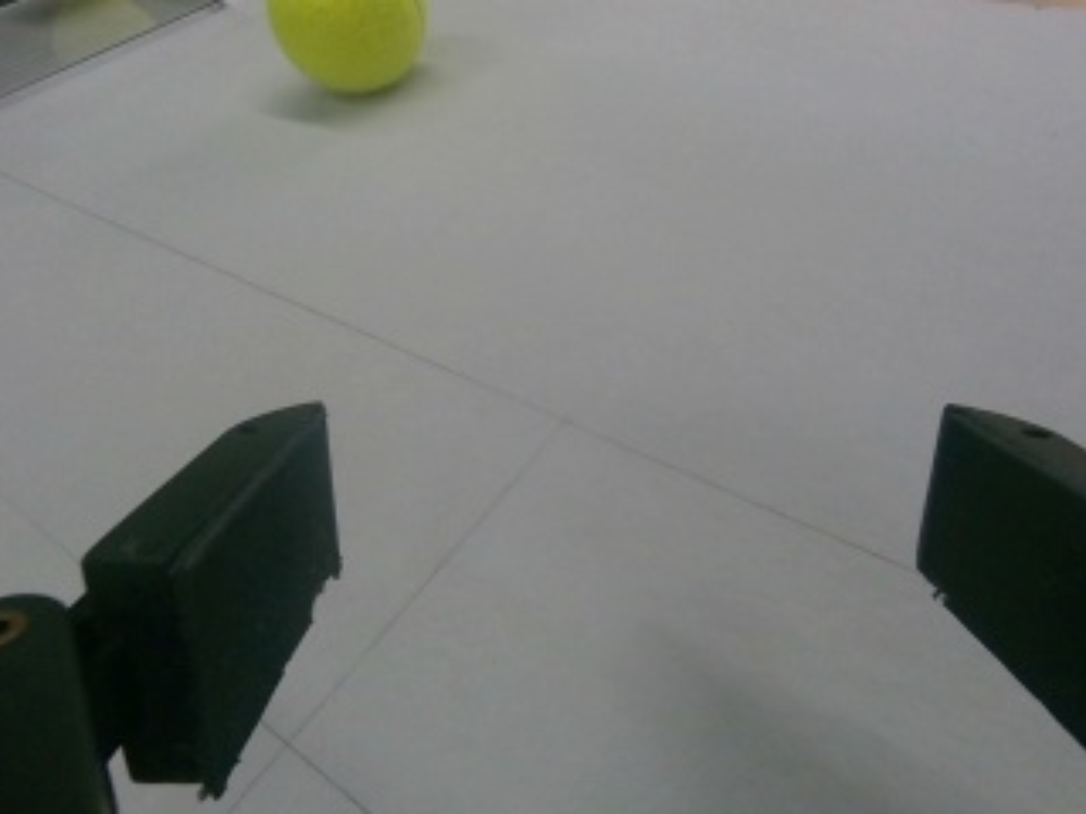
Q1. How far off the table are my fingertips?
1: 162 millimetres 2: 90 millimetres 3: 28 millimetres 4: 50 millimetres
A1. 4: 50 millimetres

